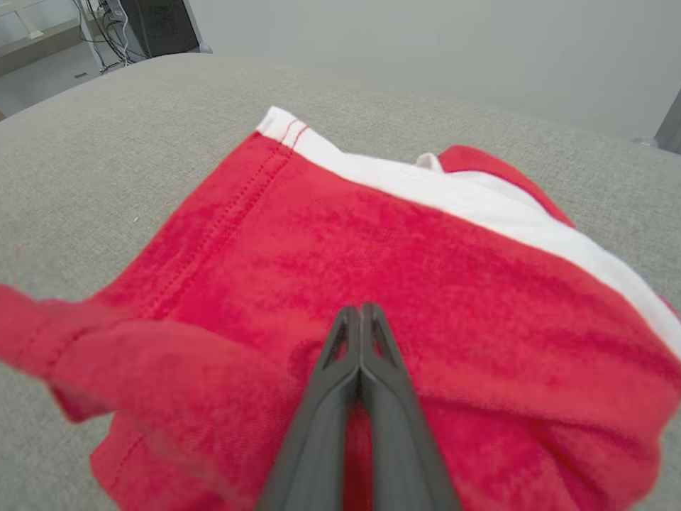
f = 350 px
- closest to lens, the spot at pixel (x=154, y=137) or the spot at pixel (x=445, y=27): the spot at pixel (x=154, y=137)
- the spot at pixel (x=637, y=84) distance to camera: 430 mm
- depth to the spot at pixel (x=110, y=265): 189 mm
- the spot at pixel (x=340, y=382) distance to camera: 75 mm
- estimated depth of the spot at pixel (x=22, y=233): 222 mm
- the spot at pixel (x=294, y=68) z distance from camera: 402 mm
